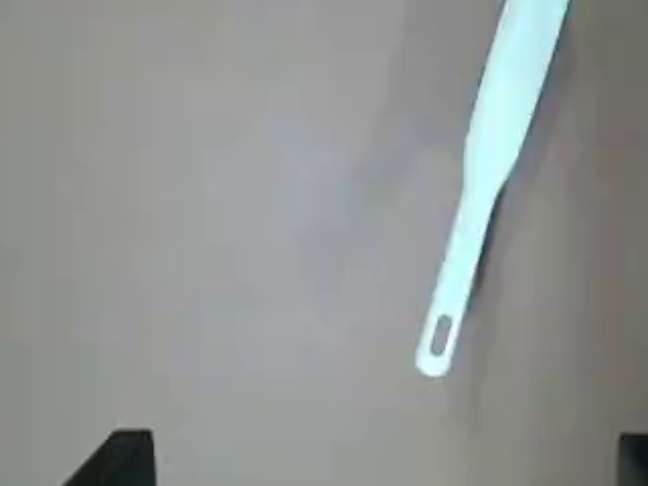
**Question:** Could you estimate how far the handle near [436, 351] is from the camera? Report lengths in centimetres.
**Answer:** The handle near [436, 351] has a depth from the camera of 53.9 centimetres.

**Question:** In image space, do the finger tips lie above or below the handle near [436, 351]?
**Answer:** In the picture, the finger tips are below the handle near [436, 351].

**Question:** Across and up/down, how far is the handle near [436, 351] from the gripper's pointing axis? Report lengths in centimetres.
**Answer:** The sideways and vertical offset from the gripper's axis to the handle near [436, 351] is 0.4 centimetres right and 10.7 centimetres down.

